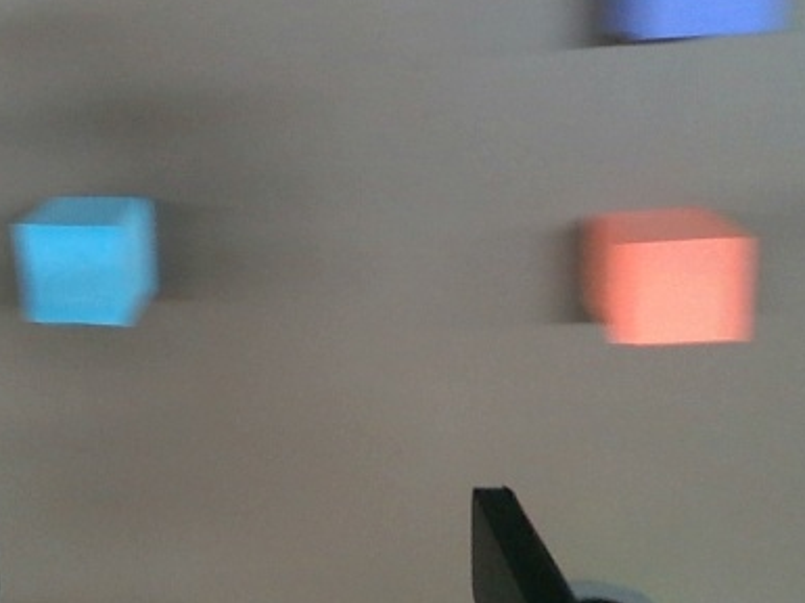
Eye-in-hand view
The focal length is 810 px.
<question>How far do I shift left or right to line up with the orange block at (670, 273)? Round it.</question>
<answer>Right: 9 in.</answer>
<question>Tell me the distance from the viewpoint to the sky-blue block at (84, 252). Round it.</question>
<answer>18 in.</answer>
<question>would 6 in of forward travel leave the gripper short of the orange block at (670, 273)</question>
<answer>Yes.</answer>
<question>Side offset from my fingertips to the sky-blue block at (84, 252)? Round it.</question>
<answer>Left: 4 in.</answer>
